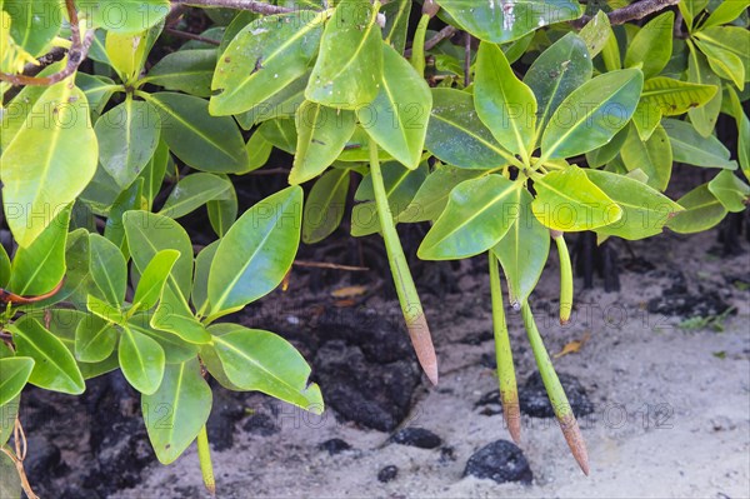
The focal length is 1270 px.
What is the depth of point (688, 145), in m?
1.323
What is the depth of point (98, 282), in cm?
110.1
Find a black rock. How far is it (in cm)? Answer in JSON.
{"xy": [365, 385], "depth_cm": 160.0}
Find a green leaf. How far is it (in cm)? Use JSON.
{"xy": [256, 252], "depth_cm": 111.1}
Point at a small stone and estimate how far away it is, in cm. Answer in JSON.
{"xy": [499, 463], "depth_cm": 140.1}
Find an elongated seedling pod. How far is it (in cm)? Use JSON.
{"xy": [403, 274], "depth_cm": 107.3}
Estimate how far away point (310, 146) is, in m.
1.057
